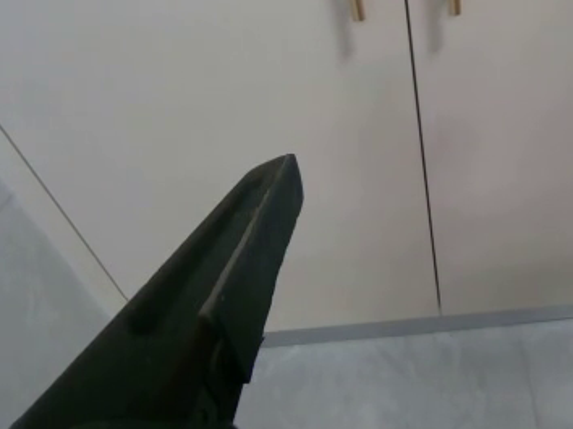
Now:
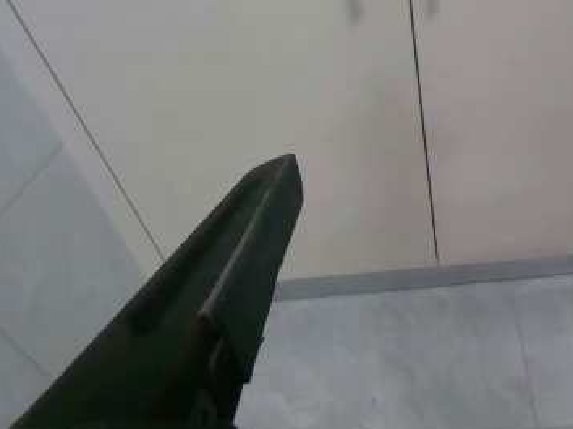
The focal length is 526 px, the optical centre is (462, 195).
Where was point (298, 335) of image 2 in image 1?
[288, 388]
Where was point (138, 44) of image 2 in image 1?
[92, 87]
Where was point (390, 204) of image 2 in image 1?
[388, 254]
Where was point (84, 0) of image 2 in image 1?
[24, 39]
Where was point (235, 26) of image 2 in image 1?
[205, 67]
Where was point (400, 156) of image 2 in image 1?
[399, 204]
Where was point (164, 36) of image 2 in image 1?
[122, 78]
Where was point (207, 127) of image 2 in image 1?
[178, 176]
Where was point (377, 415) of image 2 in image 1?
out of view
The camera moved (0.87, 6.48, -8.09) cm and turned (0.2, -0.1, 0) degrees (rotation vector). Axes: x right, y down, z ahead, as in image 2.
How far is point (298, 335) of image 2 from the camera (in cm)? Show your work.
In image 1: (288, 388)
Lens distortion: small
Without the rotation = (288, 388) rotated by (-0.2, 0.1, 0) degrees = (289, 390)
Shift in y = 390 - 335 = 55 px
Pixels from centre = 390 - 195 = 195 px
Depth = (focal length · move down - pixels from centre · move ahead) / shift = (526 · 6.48 - 195 · (-8.09)) / 55 = (3408.48 - (-1577.55)) / 55 = 4986.03 / 55 = 90.7 cm
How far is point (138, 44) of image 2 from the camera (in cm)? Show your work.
In image 1: (92, 87)
Lens distortion: too large to triangulate
Depth ≈ 55.8 cm
